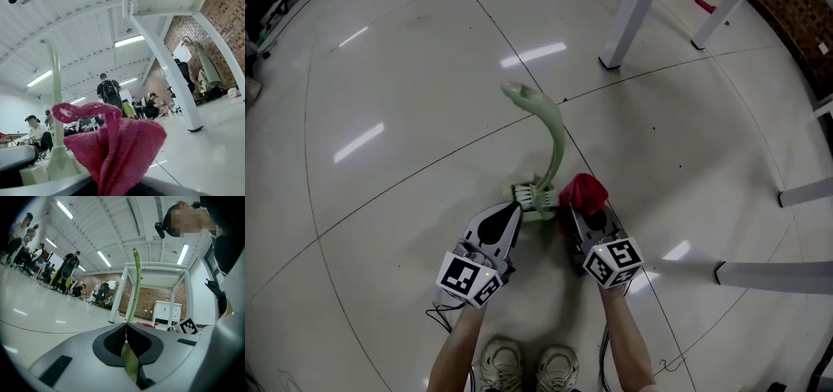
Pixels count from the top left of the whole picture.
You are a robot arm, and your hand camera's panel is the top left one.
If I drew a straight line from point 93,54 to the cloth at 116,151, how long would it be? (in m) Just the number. 4.20
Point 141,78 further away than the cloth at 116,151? Yep
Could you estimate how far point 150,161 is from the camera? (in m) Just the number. 0.07
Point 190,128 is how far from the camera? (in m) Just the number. 0.40
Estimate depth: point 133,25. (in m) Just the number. 3.18
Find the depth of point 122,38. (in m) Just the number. 3.62
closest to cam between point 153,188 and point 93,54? point 153,188
